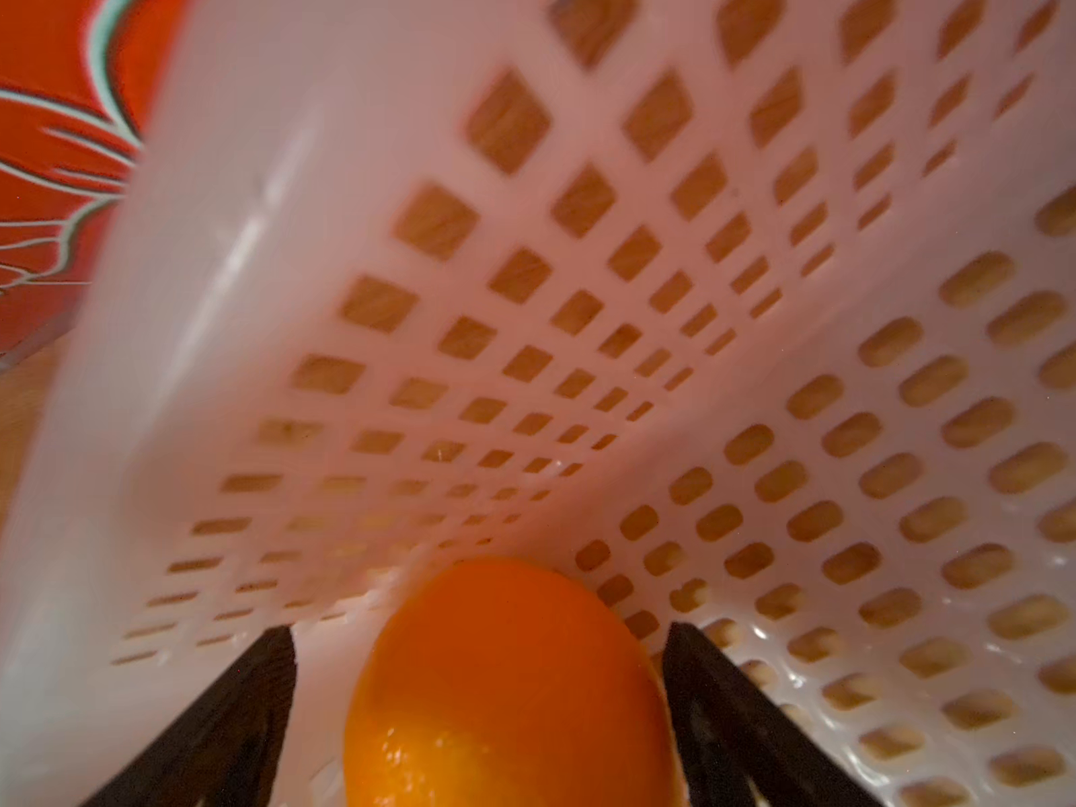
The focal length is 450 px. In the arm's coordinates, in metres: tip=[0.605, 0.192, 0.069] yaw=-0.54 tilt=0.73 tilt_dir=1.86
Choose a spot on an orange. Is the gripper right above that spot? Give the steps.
Orange: at (507, 698)
Spot straight below the gripper: (485, 651)
Error right in the image ≈ 0.010 m
Error up in the image ≈ -0.002 m
Image right, in the arm's axes = (cos(yaw), sin(yaw)) = (cos(-0.54), sin(-0.54)) = (0.858, -0.514)
Image up, in the arm's axes = (-sin(yaw), cos(yaw)) = (0.514, 0.858)
Move = error right * image right + error up * image up = 0.010 * (0.858, -0.514) + (-0.002) * (0.514, 0.858) = (0.008, -0.007) m
New position = tip + move = (0.605, 0.192) + (0.008, -0.007) = (0.613, 0.185) m
Length of the move = sqrt(0.008^2 + (-0.007)^2) = 0.011 m
Lined up (within 0.02 m)? 0.011 < 0.02, so yes
